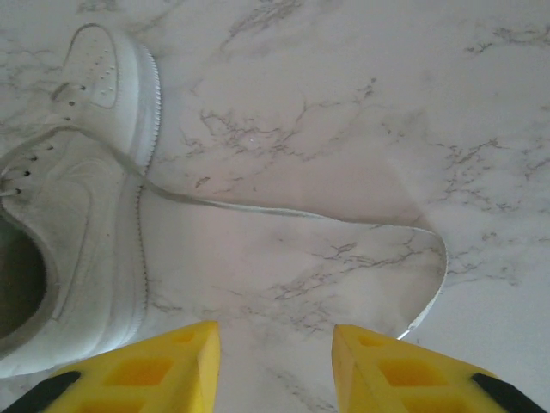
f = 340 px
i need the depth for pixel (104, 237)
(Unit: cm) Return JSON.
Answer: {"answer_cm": 25.0}
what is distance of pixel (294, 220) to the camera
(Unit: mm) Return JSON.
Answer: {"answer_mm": 256}
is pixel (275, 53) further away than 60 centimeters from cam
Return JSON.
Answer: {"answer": false}
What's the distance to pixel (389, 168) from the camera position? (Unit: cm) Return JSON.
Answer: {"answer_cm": 23.9}
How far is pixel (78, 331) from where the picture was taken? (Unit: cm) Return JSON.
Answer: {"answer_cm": 23.0}
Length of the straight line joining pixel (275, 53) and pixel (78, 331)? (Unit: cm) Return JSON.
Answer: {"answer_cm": 25.8}
